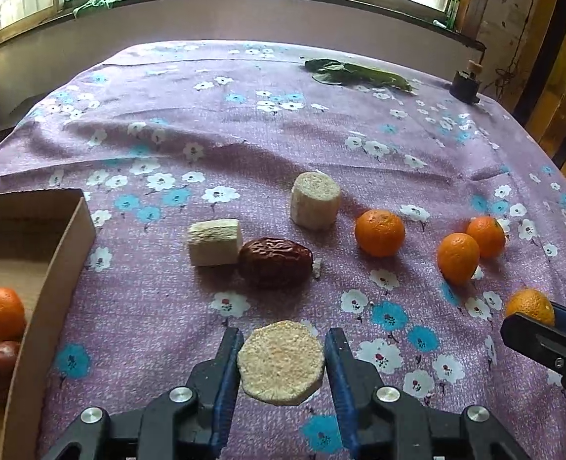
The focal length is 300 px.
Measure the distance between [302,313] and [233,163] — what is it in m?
0.145

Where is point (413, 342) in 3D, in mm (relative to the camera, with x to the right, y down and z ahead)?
(80, 67, 164)

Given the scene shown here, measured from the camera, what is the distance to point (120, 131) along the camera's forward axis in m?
0.272

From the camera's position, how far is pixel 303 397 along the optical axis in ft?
0.292

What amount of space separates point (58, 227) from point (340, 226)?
0.217 m

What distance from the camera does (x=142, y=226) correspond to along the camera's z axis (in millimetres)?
207

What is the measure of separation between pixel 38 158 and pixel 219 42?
0.467 metres

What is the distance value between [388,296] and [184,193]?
170mm

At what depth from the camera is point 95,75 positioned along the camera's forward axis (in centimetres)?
40.9

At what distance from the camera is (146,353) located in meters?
0.144

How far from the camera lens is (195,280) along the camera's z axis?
0.181 meters

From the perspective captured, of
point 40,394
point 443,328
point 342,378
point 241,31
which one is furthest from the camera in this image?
point 241,31

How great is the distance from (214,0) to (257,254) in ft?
4.104

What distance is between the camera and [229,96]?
35.9 centimetres

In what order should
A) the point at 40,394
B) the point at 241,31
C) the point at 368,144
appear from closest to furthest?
the point at 40,394, the point at 368,144, the point at 241,31

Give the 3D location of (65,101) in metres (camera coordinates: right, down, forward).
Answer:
(-0.330, -0.206, 0.346)

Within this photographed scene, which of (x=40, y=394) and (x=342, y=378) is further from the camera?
(x=40, y=394)

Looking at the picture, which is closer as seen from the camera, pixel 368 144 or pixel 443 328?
pixel 443 328

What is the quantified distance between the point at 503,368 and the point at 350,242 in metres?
0.148

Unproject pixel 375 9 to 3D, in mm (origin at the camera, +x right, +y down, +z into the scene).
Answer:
(367, -909, 958)

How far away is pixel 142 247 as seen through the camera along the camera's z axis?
19.4 centimetres

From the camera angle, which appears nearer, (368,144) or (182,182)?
(182,182)

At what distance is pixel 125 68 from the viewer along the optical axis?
17.60 inches
